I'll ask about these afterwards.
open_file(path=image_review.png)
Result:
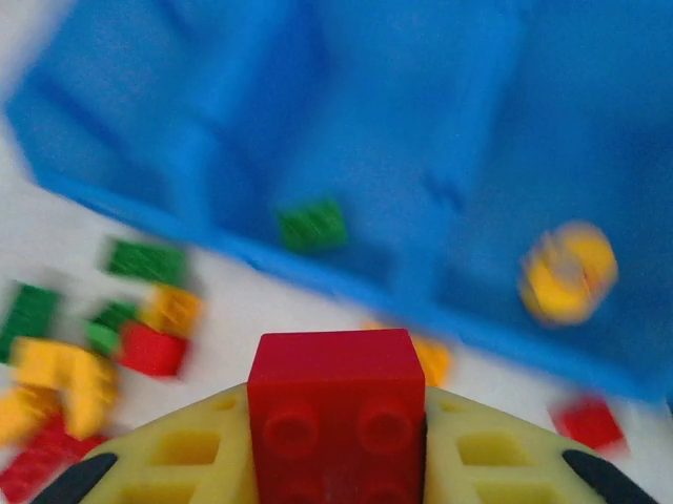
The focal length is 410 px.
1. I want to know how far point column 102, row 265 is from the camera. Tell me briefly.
34.2 centimetres, roughly.
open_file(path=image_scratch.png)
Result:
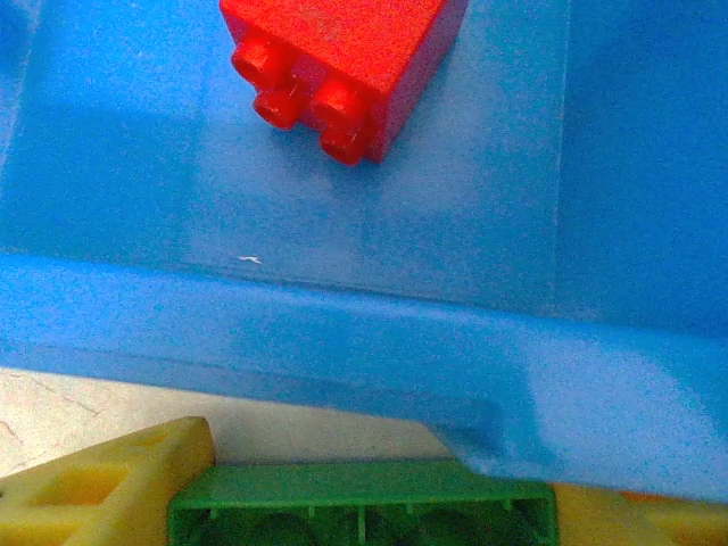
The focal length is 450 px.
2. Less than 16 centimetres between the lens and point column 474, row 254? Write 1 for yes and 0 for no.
1
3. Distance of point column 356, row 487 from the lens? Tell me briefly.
Close to 8.0 centimetres.
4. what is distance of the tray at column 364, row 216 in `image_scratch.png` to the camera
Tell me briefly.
Around 10.5 centimetres.
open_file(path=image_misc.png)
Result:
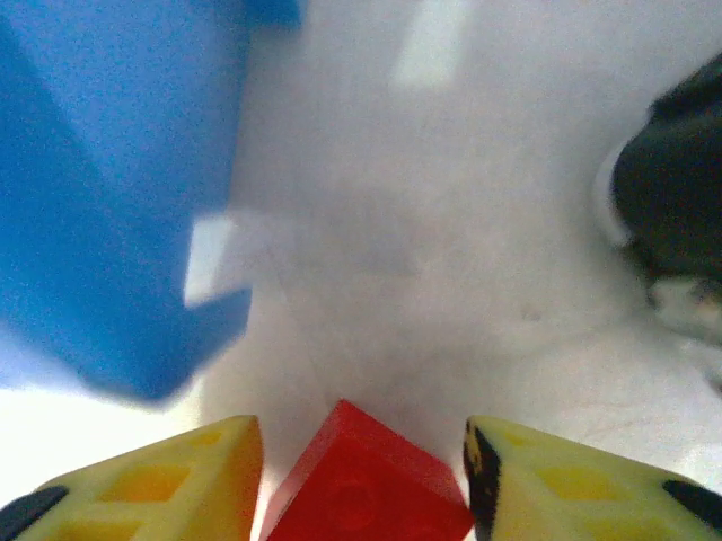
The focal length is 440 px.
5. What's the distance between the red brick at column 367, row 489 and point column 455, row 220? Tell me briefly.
Somewhere around 5.6 centimetres.
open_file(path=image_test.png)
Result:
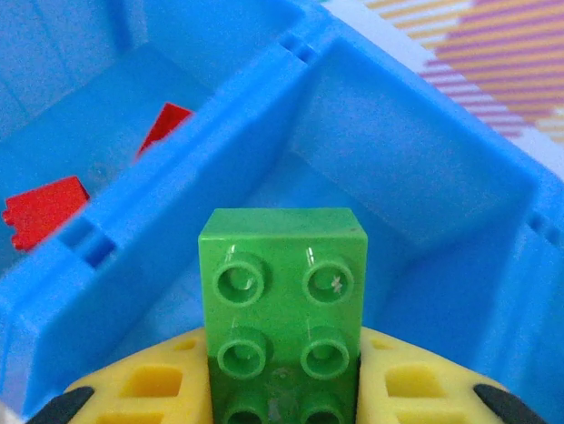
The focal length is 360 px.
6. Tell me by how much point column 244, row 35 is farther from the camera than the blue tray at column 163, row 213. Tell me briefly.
Close to 8.8 centimetres.
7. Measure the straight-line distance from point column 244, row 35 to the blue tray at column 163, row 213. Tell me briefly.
It's about 14.4 centimetres.
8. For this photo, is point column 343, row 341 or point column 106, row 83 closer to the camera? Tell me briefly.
It looks like point column 343, row 341 is nearer.
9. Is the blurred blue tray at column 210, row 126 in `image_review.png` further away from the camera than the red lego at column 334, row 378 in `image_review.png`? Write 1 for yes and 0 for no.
1
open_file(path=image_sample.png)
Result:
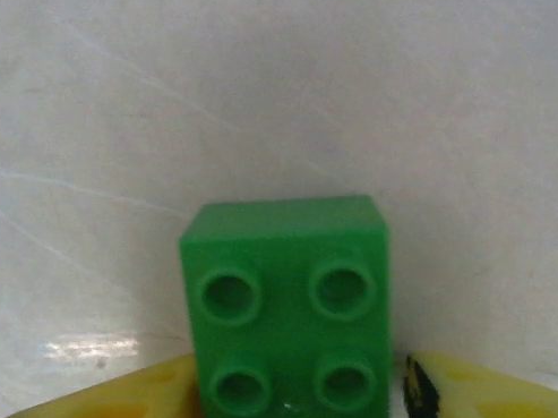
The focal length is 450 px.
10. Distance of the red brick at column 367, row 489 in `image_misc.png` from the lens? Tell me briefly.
Maybe 7.6 centimetres.
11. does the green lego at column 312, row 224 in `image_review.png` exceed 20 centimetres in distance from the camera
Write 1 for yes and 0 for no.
1
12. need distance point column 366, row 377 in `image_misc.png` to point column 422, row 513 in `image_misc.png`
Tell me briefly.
Close to 3.0 centimetres.
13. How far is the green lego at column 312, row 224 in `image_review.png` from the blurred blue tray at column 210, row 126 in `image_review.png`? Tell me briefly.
Roughly 10.5 centimetres in a straight line.
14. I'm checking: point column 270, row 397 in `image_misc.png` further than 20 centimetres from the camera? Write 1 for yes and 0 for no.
0
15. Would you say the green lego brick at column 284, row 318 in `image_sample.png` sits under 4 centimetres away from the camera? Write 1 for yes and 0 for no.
0
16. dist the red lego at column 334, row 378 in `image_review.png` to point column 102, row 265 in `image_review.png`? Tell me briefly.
Around 33.0 centimetres.
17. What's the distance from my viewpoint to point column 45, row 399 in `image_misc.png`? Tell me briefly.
Roughly 9.8 centimetres.
